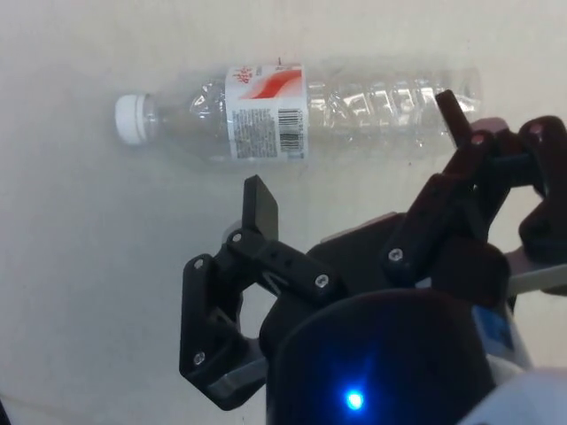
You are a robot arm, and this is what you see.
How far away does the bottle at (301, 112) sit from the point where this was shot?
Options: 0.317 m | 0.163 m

0.317 m

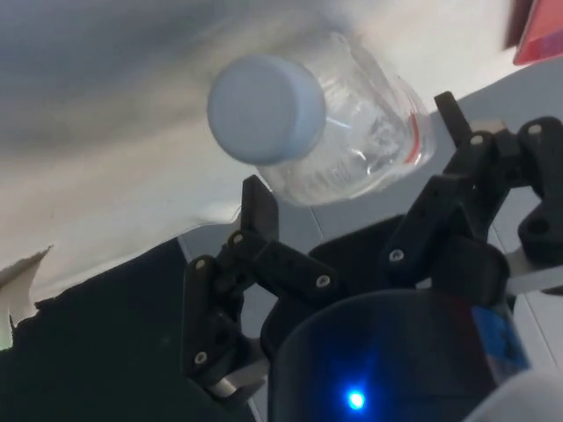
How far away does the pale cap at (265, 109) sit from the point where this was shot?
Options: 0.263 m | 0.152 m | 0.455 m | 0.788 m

0.152 m

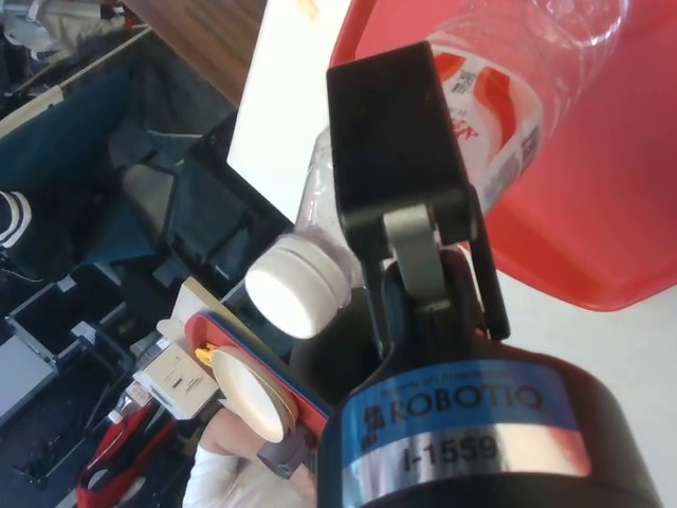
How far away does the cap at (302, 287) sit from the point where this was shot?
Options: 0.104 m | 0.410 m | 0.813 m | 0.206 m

0.206 m

